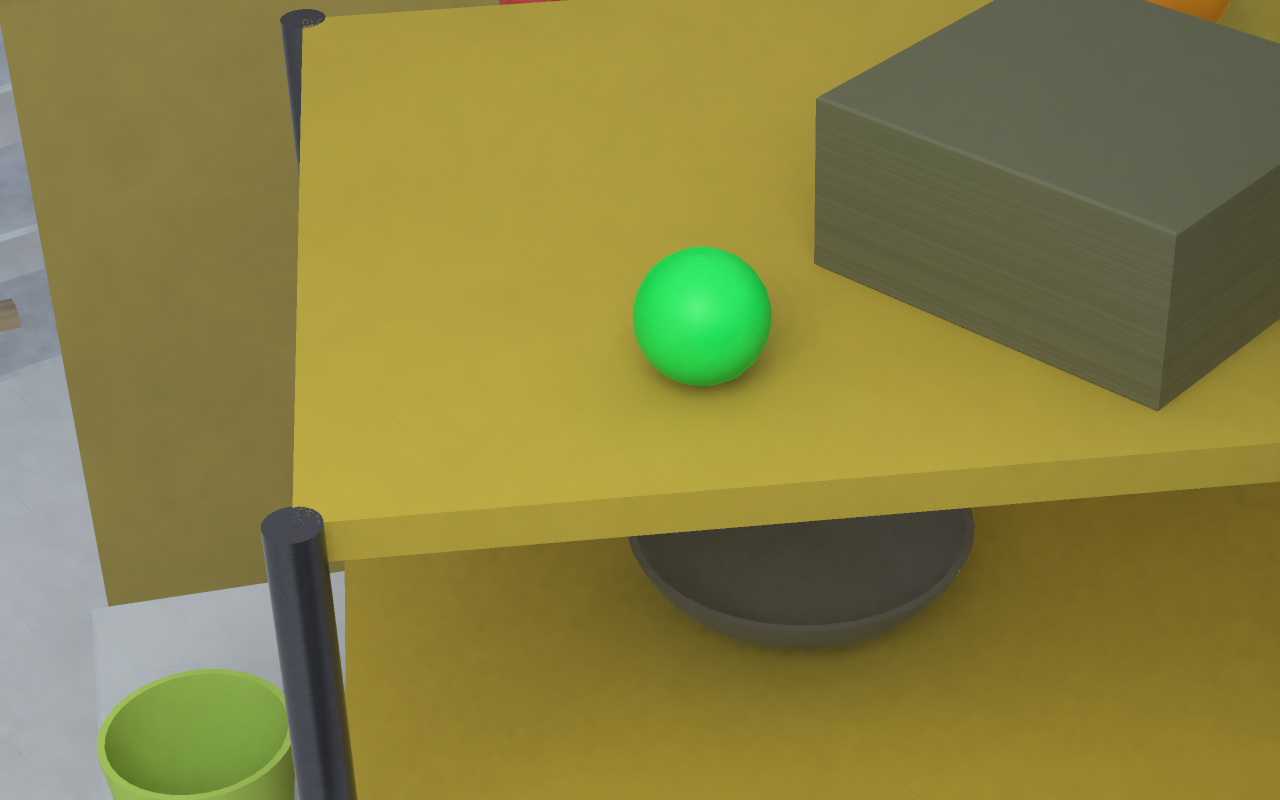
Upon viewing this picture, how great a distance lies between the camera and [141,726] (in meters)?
0.997

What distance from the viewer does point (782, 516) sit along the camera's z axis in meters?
0.694

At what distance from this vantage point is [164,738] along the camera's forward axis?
39.64 inches

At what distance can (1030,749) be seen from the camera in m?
0.833

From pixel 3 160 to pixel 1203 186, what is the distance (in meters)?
2.052

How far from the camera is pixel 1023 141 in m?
0.723

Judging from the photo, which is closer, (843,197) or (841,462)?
(841,462)

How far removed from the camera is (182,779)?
101.9 centimetres

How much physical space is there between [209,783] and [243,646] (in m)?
0.145

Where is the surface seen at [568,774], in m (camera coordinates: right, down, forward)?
(-0.023, 0.123, 0.829)

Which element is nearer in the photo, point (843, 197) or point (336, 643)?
point (336, 643)

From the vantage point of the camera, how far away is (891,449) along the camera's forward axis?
0.700 metres

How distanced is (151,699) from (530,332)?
32.1 centimetres

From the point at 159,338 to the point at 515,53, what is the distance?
0.547 metres

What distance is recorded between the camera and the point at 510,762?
0.835 meters

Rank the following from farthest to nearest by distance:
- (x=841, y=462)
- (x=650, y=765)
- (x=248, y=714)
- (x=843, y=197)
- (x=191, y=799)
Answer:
(x=248, y=714) > (x=191, y=799) > (x=650, y=765) > (x=843, y=197) > (x=841, y=462)

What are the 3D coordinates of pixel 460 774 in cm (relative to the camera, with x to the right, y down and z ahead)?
(-5.9, 12.3, 83.1)

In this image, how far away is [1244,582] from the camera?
0.903 meters

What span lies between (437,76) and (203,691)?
273mm

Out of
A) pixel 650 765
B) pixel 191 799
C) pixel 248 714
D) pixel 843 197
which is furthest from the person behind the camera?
pixel 248 714

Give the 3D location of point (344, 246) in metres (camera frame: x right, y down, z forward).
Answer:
(-0.094, -0.049, 0.801)

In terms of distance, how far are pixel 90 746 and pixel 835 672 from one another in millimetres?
1318
